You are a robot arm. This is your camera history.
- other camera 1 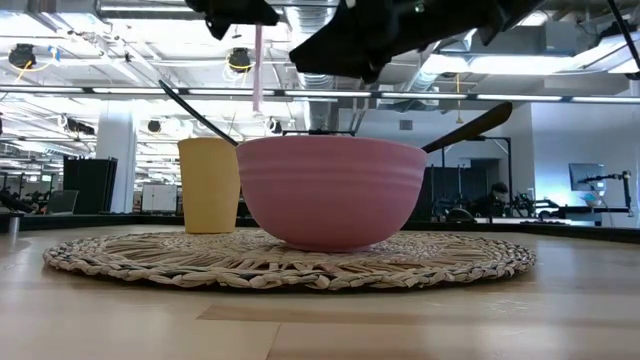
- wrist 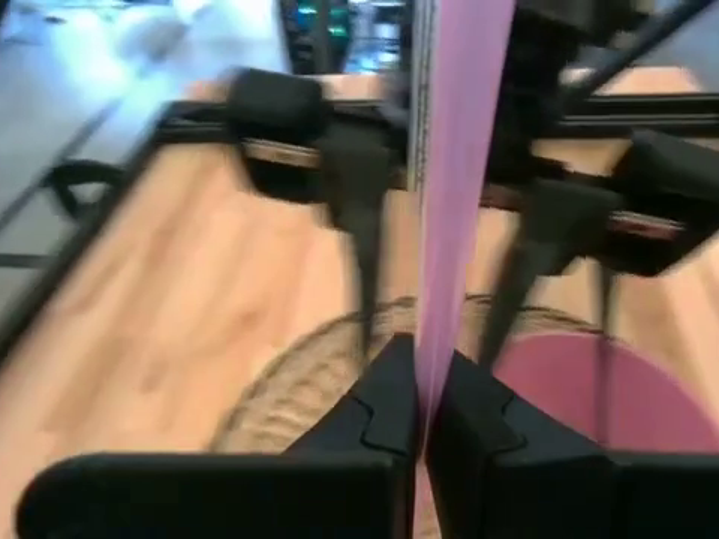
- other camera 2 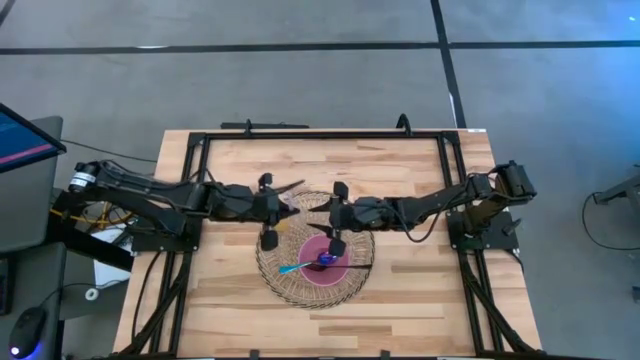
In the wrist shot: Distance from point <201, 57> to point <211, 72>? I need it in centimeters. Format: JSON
{"value_cm": 23.3}
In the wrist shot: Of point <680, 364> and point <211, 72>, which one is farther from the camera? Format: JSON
{"value": "point <211, 72>"}
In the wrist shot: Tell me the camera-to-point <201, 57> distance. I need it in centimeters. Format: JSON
{"value_cm": 280.5}
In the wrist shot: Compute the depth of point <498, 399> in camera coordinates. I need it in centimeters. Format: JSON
{"value_cm": 7.2}
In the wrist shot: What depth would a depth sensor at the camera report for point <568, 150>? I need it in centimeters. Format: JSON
{"value_cm": 56.9}
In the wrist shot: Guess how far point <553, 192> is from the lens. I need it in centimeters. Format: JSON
{"value_cm": 16.5}
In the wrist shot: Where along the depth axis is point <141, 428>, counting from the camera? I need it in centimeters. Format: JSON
{"value_cm": 38.2}
